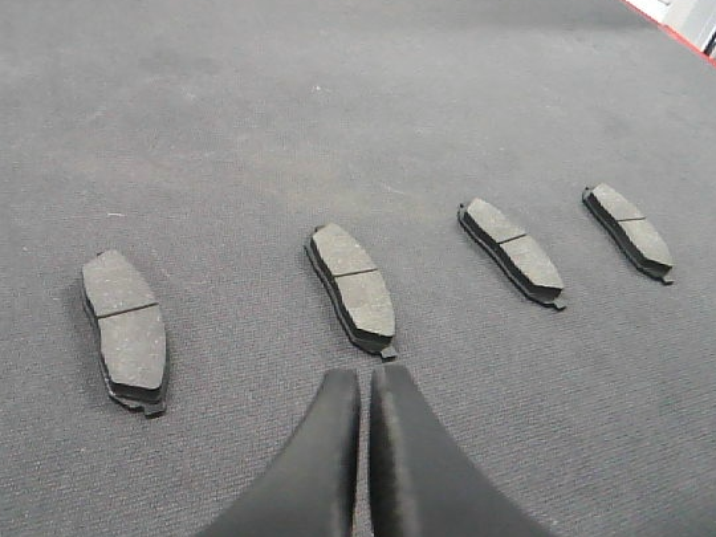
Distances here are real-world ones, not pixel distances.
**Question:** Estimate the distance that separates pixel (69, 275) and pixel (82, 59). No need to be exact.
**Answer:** ~25 centimetres

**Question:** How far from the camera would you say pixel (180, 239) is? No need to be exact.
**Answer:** ~42 centimetres

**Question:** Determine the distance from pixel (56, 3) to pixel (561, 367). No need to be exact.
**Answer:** ~54 centimetres

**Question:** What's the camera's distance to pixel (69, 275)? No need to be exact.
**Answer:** ~38 centimetres

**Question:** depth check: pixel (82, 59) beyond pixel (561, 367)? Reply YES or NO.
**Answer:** YES

